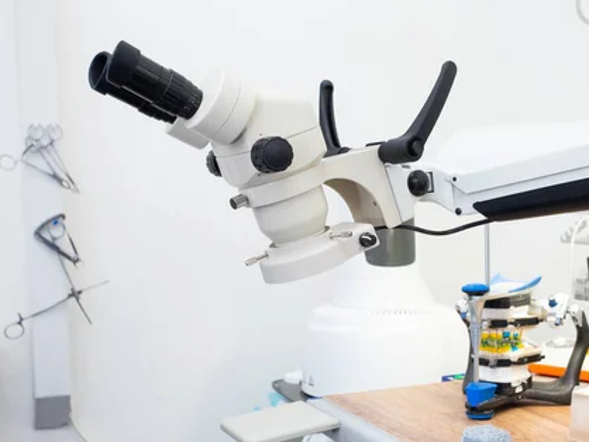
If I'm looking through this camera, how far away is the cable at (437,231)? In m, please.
1.43 m.
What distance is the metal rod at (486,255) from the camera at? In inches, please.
76 in.
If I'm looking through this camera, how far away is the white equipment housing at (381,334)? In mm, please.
1933 mm.
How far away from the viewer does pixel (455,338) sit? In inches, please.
80 in.
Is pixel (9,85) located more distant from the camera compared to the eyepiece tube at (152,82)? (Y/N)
Y.
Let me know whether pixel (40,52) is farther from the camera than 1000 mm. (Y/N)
Y.
